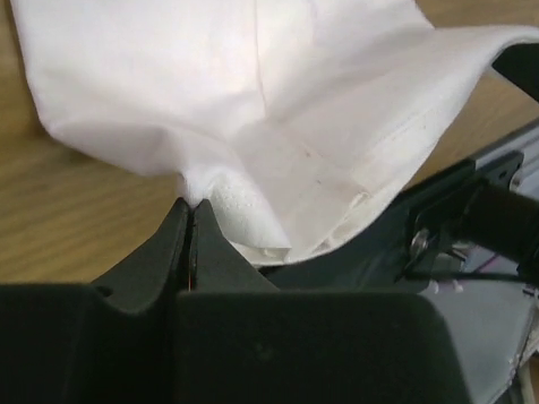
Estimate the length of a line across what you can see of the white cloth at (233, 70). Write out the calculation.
Actual span ~ 20.3 cm
Endpoints: (26, 70), (482, 70)
Span in pixels = 482 - 26 = 456 px
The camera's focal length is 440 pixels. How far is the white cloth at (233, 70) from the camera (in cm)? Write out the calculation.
Distance from the camera = focal length * actual span / span in pixels = 440 * 20.3 / 456 = 19.6 cm
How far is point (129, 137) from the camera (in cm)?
18.2
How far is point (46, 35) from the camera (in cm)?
17.1
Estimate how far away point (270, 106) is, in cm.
24.0
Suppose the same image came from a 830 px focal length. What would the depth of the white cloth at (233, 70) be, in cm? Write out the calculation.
Distance from the camera = focal length * actual span / span in pixels = 830 * 20.3 / 456 = 36.9 cm
